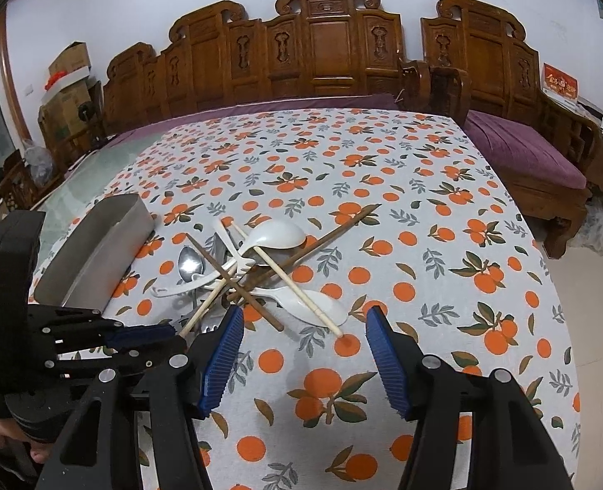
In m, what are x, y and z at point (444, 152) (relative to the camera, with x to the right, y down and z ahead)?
(0.264, -0.172, 0.400)

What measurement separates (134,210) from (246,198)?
0.159m

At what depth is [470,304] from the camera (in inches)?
7.76

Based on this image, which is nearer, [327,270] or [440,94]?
[327,270]

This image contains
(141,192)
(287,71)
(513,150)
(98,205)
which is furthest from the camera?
(287,71)

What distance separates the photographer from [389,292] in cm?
22.2

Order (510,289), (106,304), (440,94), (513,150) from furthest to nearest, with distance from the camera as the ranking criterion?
(440,94)
(513,150)
(106,304)
(510,289)

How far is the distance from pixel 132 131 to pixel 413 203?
73.41 inches

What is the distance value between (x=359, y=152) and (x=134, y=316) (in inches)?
16.22

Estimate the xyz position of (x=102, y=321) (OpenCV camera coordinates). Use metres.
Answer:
(-0.151, 0.057, 0.145)

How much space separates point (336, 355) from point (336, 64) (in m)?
1.280

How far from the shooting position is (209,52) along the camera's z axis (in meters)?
1.092

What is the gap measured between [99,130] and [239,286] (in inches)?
85.25

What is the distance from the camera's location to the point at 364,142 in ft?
1.444

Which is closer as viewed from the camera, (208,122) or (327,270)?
(327,270)

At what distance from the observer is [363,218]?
11.61 inches

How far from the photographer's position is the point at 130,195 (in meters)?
0.316

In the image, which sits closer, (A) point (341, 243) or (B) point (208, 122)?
(A) point (341, 243)

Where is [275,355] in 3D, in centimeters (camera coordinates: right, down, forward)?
(-2.1, 8.9, 19.3)

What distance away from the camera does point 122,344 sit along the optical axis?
137mm

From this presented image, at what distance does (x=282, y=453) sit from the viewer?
0.448ft

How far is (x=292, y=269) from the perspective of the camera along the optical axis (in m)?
0.254

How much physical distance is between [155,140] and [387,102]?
92.8 centimetres
